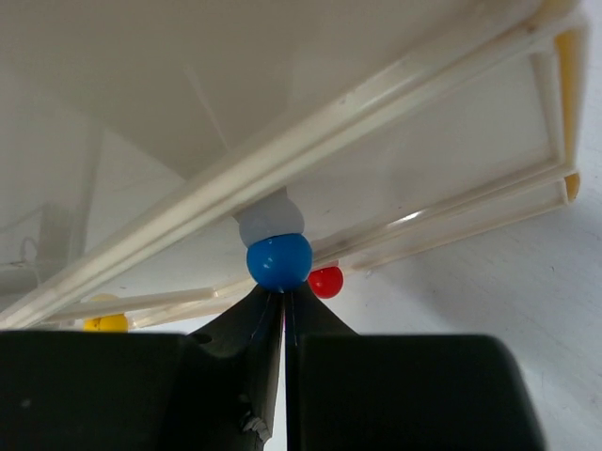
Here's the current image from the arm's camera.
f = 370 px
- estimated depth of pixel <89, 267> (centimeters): 9.3
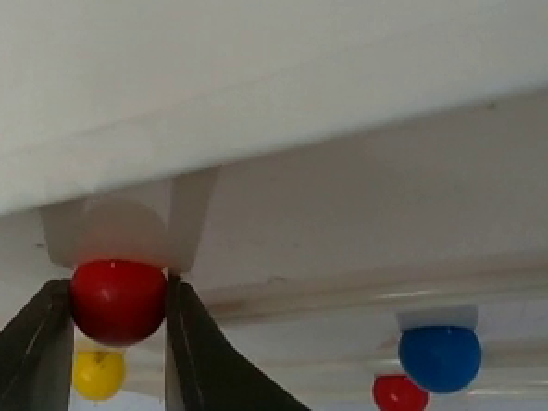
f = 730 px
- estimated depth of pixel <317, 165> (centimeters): 9.4
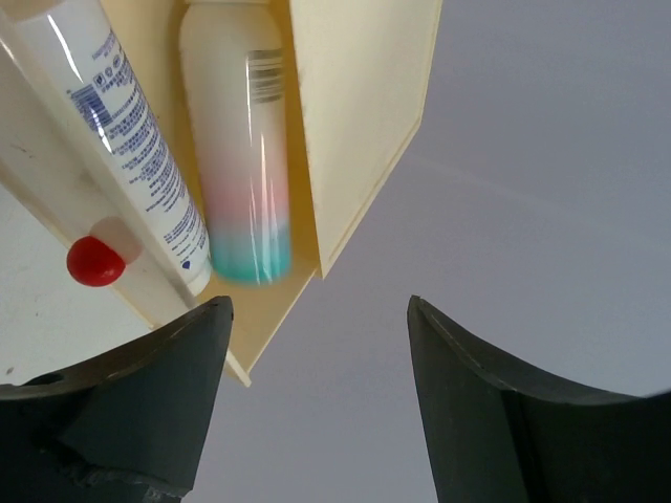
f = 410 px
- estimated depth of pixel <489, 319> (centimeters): 47.4
